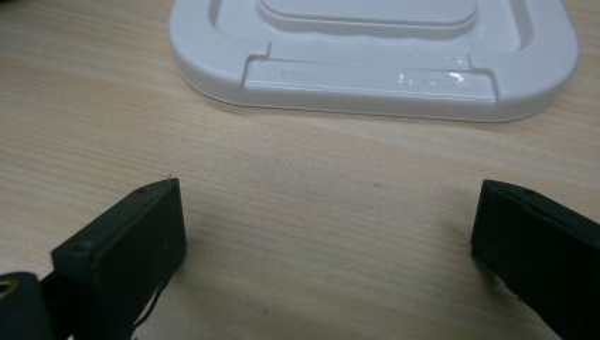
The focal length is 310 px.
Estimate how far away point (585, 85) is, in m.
0.13
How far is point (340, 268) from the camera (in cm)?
9.5
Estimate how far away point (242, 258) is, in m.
0.10
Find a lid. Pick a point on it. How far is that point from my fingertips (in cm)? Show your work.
Where the fingertips would meet: at (323, 193), depth ≈ 11.2 cm
Lid: at (375, 54), depth ≈ 12.6 cm
Forward = object depth − fingertip depth = 12.6 − 11.2 = 1.4 cm
Right of the fingertips ≈ 2.3 cm
Down from the fingertips ≈ -5.6 cm
Total distance = √(forward² + right² + down²) = √(1.4² + 2.3² + (-5.6)²) = 6.2 cm
